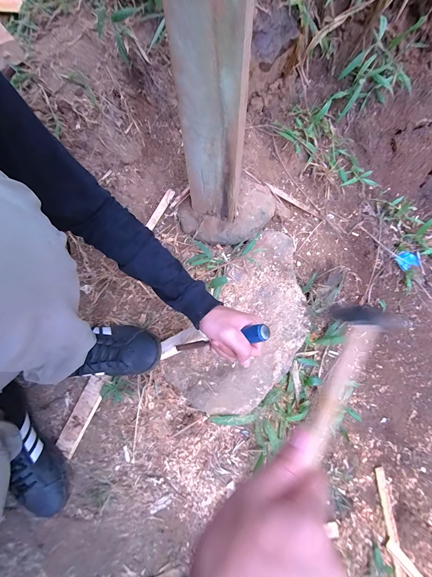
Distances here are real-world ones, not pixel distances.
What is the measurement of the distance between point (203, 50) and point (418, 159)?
0.896m

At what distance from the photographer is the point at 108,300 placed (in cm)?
57.8

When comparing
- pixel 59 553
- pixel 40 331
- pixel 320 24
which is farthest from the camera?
pixel 320 24

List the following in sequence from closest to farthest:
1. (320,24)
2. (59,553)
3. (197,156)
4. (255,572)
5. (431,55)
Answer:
(255,572)
(197,156)
(59,553)
(320,24)
(431,55)

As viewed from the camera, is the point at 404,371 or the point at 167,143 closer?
the point at 167,143

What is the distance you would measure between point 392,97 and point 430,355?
31.44 inches

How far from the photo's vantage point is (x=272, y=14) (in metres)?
0.563

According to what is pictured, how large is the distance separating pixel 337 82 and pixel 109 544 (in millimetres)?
1329

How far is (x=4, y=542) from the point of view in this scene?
1.557ft

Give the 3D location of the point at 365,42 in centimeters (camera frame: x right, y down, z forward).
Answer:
(41.6, -68.1, 66.7)

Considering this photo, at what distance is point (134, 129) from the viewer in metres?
0.585

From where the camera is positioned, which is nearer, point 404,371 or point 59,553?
point 59,553

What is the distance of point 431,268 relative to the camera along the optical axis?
81.9 cm

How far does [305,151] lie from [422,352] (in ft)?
2.369

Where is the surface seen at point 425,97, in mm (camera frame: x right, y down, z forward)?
(648, -590, 742)

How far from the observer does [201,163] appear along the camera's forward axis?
1.423 feet

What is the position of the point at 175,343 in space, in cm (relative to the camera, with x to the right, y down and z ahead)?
(-8.2, 11.1, 48.5)

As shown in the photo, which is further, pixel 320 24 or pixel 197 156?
pixel 320 24

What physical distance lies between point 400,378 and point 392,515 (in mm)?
349

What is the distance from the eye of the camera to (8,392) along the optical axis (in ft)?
1.687

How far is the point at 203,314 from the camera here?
350 mm

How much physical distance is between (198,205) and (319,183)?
1.421 ft

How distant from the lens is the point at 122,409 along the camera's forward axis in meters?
0.525
